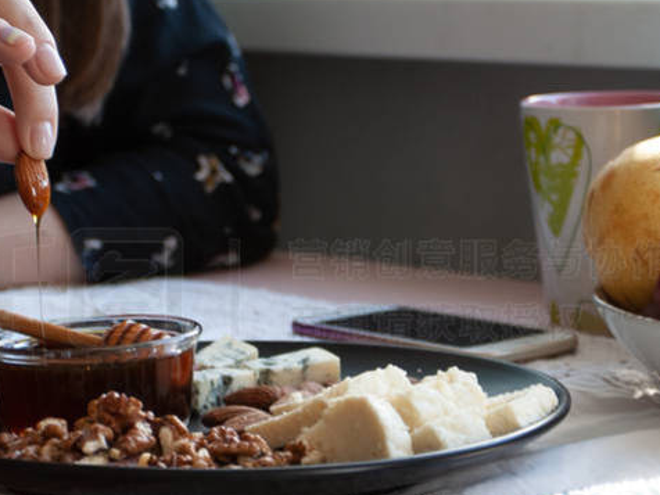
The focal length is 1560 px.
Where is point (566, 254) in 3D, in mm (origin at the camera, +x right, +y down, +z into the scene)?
(169, 5, 1125)

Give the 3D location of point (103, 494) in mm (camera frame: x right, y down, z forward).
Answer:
(-104, 113, 710)

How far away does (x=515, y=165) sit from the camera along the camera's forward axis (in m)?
1.79

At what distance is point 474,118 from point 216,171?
1.23ft

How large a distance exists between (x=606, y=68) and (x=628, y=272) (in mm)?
739

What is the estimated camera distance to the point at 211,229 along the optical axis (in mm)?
1534

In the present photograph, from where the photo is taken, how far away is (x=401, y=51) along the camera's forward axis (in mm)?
1727

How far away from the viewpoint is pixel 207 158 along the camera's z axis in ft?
5.20

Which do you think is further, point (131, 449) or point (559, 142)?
point (559, 142)

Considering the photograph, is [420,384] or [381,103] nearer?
[420,384]

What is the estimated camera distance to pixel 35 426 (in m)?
0.80

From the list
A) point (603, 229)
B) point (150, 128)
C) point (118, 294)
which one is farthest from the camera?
point (150, 128)

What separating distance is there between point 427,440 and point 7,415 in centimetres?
24

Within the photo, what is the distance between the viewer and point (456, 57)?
1670 millimetres

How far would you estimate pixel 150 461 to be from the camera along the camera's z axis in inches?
28.7

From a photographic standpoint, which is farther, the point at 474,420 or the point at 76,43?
the point at 76,43

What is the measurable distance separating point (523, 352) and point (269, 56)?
1075 mm

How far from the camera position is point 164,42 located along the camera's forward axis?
161cm

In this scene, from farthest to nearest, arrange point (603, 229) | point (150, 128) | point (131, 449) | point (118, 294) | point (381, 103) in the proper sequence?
point (381, 103), point (150, 128), point (118, 294), point (603, 229), point (131, 449)

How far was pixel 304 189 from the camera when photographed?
2061 mm

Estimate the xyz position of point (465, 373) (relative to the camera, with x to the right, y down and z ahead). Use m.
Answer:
(0.07, 0.07, 0.82)

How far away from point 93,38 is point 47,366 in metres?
0.73

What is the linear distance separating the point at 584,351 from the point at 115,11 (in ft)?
2.13
